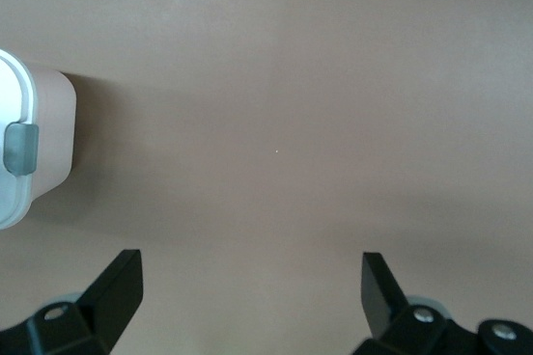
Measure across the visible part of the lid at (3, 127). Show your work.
True size ≈ 22.6 cm
Edge pixels: (3, 51), (3, 227)
Size in pixels = 227 − 51 = 176 px
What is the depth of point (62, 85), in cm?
55.5
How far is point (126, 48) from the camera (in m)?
0.589
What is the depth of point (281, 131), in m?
0.593
